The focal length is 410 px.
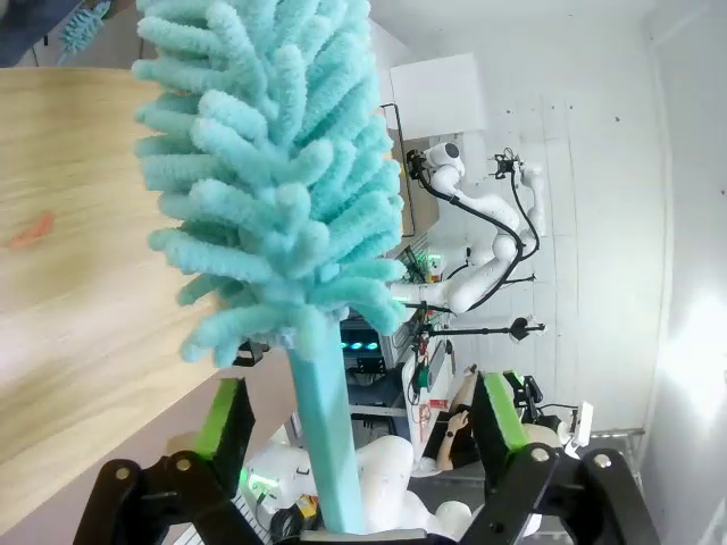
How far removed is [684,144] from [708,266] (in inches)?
40.01

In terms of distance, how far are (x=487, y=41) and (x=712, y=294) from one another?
289.1 cm

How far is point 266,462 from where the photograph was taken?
96.8 cm

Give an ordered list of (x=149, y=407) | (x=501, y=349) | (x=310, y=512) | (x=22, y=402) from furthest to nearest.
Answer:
(x=501, y=349)
(x=310, y=512)
(x=149, y=407)
(x=22, y=402)

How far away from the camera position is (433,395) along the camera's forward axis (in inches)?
101.48

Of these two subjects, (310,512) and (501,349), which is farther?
(501,349)

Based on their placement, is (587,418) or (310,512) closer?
(587,418)

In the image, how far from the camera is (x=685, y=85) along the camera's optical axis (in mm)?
2219

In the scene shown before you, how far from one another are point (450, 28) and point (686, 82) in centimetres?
218.3

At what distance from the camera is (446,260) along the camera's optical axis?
3223 mm

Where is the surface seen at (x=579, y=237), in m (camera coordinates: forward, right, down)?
(3.379, 2.049, -0.400)

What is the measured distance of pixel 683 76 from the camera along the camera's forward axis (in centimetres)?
221.5

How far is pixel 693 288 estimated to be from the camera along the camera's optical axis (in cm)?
260.4

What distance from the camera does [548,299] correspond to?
3.646m

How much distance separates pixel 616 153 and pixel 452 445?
2820 millimetres

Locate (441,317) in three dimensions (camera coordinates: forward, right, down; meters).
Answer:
(2.928, 0.619, 0.258)

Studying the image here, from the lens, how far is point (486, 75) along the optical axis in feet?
10.860

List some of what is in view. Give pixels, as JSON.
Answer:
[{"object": "fluffy teal duster", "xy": [274, 170]}]
